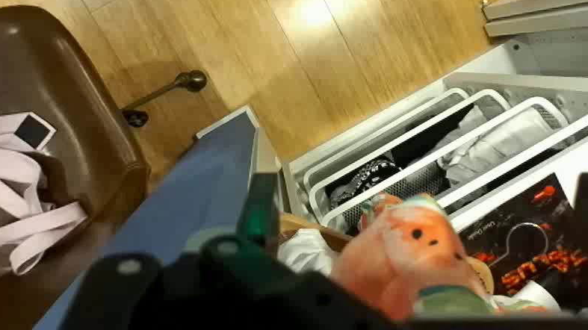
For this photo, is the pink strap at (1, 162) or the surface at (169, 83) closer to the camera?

pink strap at (1, 162)

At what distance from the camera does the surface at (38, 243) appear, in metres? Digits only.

1.069

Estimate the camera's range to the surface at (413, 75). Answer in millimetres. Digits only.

1540

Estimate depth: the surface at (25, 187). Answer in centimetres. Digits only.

106.7

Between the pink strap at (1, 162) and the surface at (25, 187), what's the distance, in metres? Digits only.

0.062

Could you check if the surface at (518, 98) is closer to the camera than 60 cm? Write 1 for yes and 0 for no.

0

